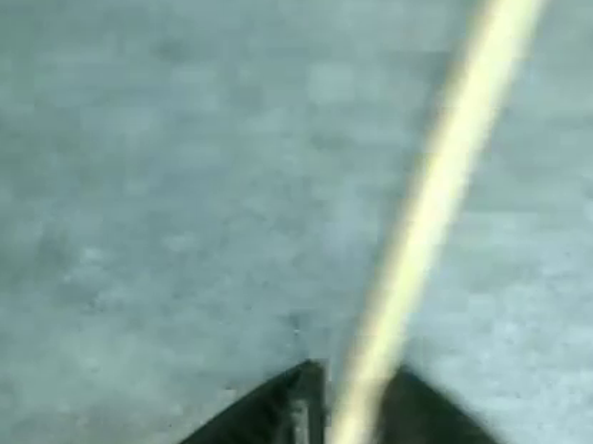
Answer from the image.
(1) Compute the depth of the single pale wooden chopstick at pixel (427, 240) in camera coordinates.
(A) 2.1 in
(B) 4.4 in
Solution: (B)
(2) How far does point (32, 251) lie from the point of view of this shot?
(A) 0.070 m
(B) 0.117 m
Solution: (B)
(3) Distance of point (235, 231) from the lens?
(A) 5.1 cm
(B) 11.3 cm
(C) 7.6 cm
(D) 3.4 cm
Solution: (B)
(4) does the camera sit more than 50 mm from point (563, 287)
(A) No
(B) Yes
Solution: (B)
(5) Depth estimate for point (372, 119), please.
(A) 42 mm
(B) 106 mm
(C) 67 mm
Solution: (B)
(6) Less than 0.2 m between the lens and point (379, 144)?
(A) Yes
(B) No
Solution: (A)
